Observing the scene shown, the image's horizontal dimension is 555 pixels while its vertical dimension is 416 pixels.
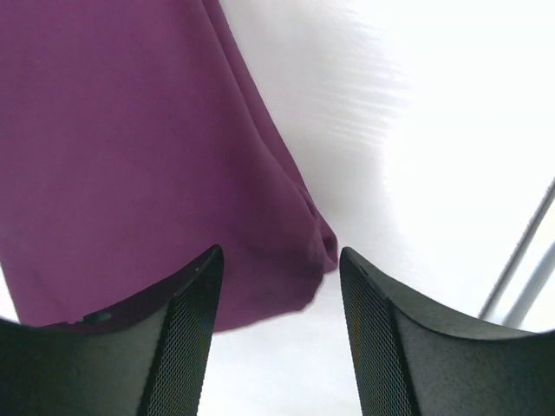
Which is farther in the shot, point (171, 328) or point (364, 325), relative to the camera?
point (364, 325)

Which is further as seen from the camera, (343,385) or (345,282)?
(343,385)

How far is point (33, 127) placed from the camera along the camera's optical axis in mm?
173

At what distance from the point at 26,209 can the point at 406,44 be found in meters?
0.225

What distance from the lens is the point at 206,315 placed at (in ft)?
0.407

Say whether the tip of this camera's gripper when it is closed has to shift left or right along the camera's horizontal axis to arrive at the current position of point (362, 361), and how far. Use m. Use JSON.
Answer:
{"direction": "right", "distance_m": 0.027}

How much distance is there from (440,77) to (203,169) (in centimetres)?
13.3

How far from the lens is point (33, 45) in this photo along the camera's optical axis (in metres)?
0.160

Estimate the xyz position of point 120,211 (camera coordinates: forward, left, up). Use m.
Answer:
(0.174, 0.084, 0.000)

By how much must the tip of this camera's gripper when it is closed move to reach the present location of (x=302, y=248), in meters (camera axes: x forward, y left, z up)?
(0.008, -0.010, 0.003)

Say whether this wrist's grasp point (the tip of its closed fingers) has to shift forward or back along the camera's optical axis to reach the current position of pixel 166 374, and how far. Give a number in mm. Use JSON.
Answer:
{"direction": "back", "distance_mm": 67}

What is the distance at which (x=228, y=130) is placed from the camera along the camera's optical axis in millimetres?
153

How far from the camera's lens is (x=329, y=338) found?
0.819ft

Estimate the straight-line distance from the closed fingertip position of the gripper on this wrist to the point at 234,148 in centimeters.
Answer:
5.3

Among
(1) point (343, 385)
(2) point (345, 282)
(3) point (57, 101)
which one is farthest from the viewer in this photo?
(1) point (343, 385)

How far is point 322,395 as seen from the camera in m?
0.270

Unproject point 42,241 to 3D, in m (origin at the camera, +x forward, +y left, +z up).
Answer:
(0.188, 0.135, -0.017)

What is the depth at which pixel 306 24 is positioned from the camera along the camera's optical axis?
0.182 metres

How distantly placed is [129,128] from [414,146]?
152 millimetres

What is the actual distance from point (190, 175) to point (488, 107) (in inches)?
6.26

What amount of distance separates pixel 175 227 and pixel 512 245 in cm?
19.3

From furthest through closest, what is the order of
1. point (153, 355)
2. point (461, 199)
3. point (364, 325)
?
1. point (461, 199)
2. point (364, 325)
3. point (153, 355)

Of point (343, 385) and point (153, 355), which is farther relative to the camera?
point (343, 385)

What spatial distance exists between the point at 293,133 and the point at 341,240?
7.5 centimetres

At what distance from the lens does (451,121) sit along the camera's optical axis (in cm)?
18.4

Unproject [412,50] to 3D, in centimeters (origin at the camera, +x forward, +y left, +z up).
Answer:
(17.7, -6.8, 8.4)

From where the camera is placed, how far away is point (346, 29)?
179 mm
